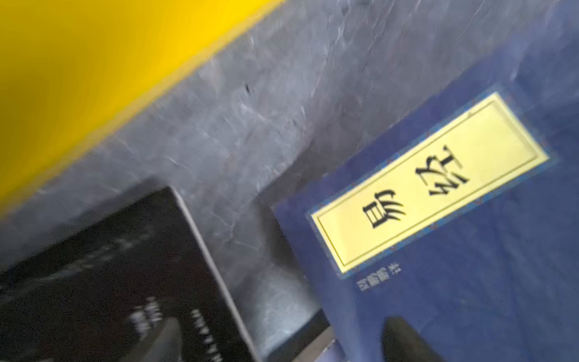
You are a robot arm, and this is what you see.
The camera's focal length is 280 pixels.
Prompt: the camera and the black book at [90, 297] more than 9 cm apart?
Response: yes

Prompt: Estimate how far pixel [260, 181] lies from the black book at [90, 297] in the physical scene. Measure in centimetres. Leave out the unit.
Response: 9.6

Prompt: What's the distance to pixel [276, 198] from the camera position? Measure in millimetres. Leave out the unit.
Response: 164

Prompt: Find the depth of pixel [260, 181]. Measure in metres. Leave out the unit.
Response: 0.163

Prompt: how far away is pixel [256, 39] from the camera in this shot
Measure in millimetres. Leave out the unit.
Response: 180

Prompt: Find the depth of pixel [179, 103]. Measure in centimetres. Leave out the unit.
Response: 16.1

